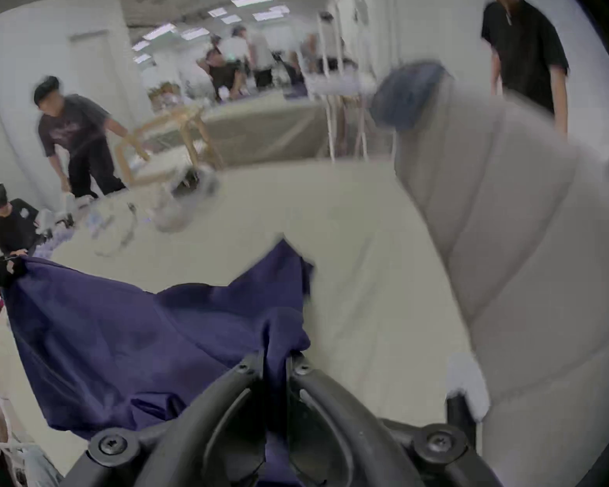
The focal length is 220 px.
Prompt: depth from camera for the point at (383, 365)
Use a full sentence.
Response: The point at (383, 365) lies at roughly 13.0 in from the camera.

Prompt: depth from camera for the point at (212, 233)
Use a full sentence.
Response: The point at (212, 233) lies at roughly 22.7 in from the camera.

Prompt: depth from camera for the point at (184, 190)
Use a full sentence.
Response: The point at (184, 190) lies at roughly 25.2 in from the camera.

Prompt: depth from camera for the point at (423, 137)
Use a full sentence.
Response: The point at (423, 137) lies at roughly 18.8 in from the camera.

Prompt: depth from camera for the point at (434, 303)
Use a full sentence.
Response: The point at (434, 303) lies at roughly 15.8 in from the camera.

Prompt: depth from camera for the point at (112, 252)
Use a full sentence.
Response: The point at (112, 252) lies at roughly 21.7 in from the camera.

